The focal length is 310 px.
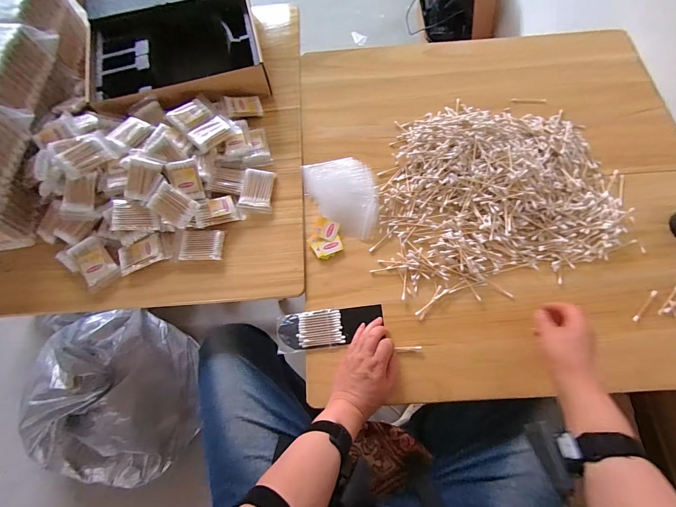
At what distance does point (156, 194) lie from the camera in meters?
0.566

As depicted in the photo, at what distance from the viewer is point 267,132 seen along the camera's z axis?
26.15 inches

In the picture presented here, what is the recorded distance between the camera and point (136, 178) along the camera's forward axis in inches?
22.70

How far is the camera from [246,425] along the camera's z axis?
47.9cm

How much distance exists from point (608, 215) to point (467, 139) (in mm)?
288

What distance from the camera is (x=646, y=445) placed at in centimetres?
63.1

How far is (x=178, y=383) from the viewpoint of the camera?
2.862 feet

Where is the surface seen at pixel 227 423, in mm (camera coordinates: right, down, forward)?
(-172, 266, 482)

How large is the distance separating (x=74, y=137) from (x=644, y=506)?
0.984 meters

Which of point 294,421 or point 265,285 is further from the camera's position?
point 265,285

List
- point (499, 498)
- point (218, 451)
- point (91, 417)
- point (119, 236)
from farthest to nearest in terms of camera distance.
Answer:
point (91, 417) → point (119, 236) → point (218, 451) → point (499, 498)

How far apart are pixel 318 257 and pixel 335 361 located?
185mm

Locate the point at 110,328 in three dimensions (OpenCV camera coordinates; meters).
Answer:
(-0.705, 0.232, 0.959)

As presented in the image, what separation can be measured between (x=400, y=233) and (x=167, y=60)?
0.637 metres

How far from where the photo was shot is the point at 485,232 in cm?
55.7

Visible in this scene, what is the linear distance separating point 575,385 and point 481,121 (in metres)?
0.477

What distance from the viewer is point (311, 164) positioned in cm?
64.5

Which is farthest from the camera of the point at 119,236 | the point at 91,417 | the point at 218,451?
the point at 91,417

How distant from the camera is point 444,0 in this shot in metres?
1.462

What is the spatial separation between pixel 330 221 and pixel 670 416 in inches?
30.01

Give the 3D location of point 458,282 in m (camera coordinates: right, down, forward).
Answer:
(0.213, 0.051, 0.545)

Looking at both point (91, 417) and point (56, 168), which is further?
point (91, 417)

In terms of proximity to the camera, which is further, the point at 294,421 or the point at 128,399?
the point at 128,399
